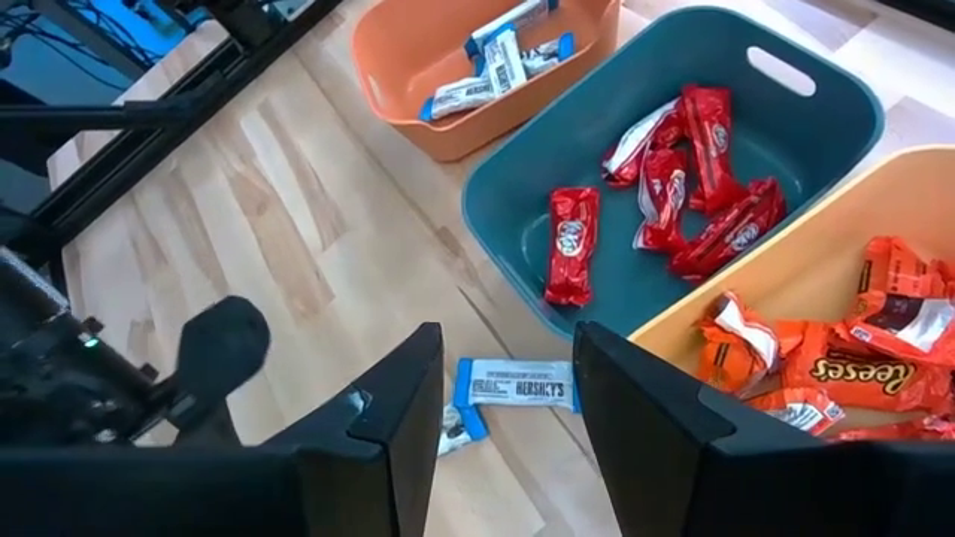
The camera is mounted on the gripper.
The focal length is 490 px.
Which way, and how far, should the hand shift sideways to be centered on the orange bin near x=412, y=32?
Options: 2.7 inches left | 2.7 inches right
2.7 inches left
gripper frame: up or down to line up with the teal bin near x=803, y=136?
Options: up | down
up
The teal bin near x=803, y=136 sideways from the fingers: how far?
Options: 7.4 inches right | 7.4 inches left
7.4 inches right
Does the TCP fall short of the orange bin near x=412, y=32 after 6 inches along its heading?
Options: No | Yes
Yes
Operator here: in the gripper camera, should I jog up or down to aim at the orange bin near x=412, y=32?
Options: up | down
up
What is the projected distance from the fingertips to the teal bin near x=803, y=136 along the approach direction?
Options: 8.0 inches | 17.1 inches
8.0 inches
